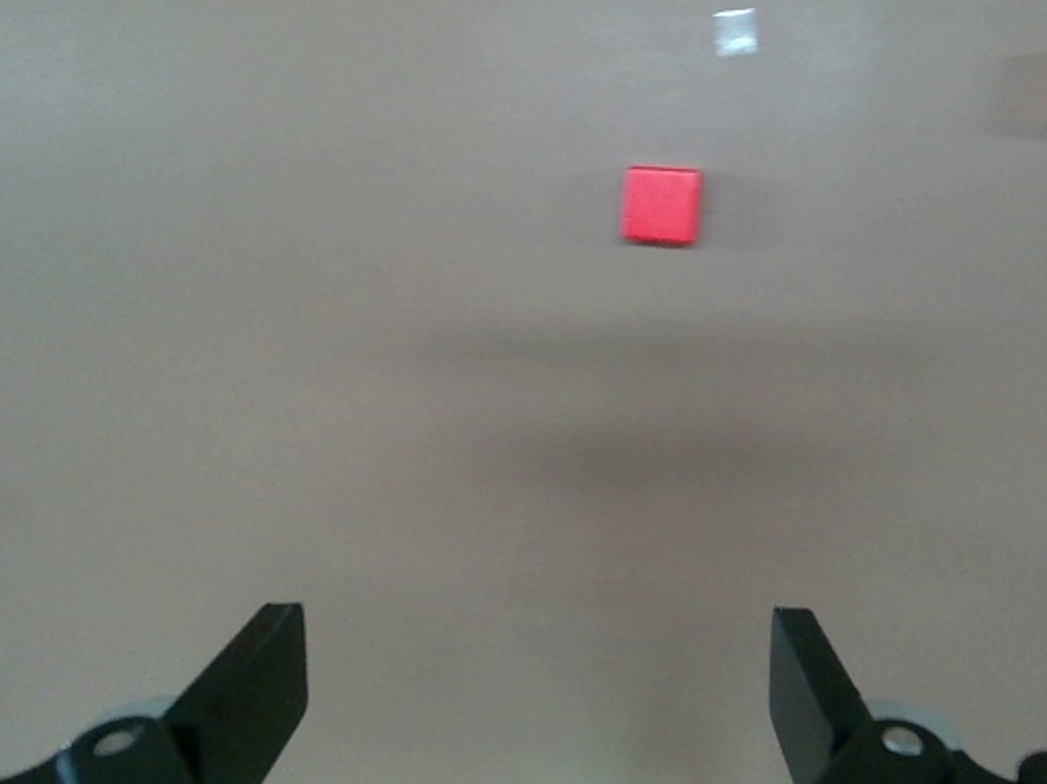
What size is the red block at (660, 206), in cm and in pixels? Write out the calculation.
True size ~ 5.0 cm
Endpoints: (658, 242), (664, 167)
Apparent size = sqrt((664 - 658)**2 + (242 - 167)**2) = 75 px
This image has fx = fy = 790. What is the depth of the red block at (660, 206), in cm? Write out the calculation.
Distance = focal length * true size / apparent size = 790 * 5.0 / 75 = 52.7 cm
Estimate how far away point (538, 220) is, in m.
0.59
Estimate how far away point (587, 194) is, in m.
0.58
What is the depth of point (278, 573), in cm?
68.6
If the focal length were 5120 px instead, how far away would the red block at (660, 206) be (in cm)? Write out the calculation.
Distance = focal length * true size / apparent size = 5120 * 5.0 / 75 = 341.3 cm
